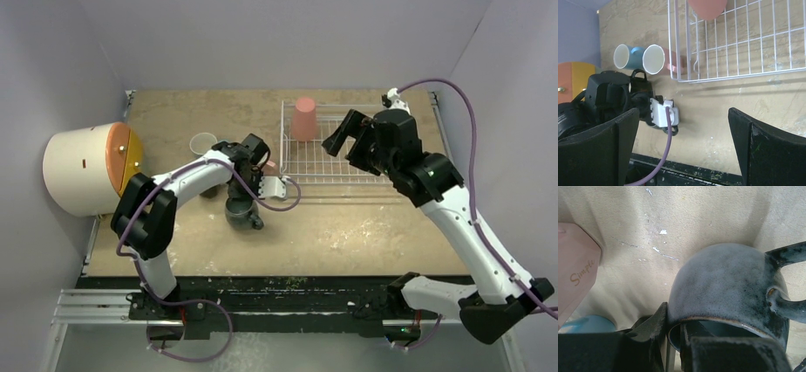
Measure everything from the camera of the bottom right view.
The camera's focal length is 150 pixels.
How much distance separates the camera from the pale pink mug seen at (575, 271), in cm?
12.4
Would the gripper have to move left or right to meet the pale pink mug seen at (575, 271)?
left
